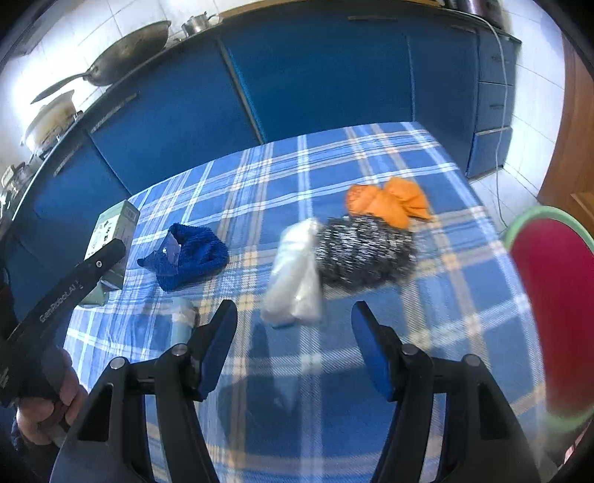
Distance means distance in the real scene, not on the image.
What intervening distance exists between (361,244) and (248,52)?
1.586 ft

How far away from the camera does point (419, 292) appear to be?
130 millimetres

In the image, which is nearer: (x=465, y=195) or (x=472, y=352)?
(x=472, y=352)

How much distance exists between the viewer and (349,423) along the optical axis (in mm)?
95

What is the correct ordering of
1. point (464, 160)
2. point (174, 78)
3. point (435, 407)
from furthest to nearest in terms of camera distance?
point (464, 160)
point (174, 78)
point (435, 407)

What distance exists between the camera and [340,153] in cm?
25.0

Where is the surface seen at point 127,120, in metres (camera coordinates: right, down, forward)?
(-0.384, -0.288, 0.359)

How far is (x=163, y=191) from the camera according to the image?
1.124 feet

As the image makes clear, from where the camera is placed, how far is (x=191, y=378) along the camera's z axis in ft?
0.210

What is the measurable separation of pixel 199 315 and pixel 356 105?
23.23 inches

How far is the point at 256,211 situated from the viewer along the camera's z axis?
0.742 ft

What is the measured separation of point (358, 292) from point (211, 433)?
0.142 meters

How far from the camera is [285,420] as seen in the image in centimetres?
10.6

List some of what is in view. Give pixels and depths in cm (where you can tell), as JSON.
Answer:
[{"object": "small pale tube", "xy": [184, 320], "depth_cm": 15.2}, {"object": "orange wrapper", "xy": [386, 201], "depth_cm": 15.3}, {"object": "white plastic bag", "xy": [293, 275], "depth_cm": 12.6}, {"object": "steel scourer", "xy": [366, 249], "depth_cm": 12.3}, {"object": "blue cloth", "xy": [186, 256], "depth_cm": 17.8}, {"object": "wok", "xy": [126, 56]}]

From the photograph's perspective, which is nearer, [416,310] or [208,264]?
[416,310]

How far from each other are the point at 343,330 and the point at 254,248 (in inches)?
4.09

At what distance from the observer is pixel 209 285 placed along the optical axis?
184 mm

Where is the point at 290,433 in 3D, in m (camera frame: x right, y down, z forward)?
(-0.002, 0.109, 0.100)
